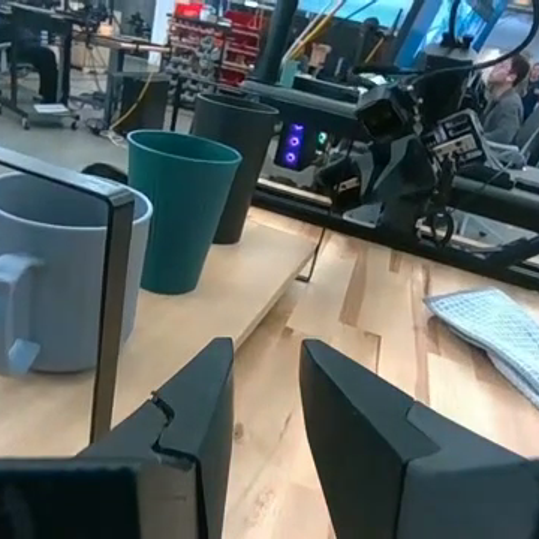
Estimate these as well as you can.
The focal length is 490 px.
My fingers need to get to the dark teal tapered cup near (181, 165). Left or right, up or down, forward or back, by how much each (centimetres)?
Left 3.9 centimetres / up 1.3 centimetres / forward 23.1 centimetres
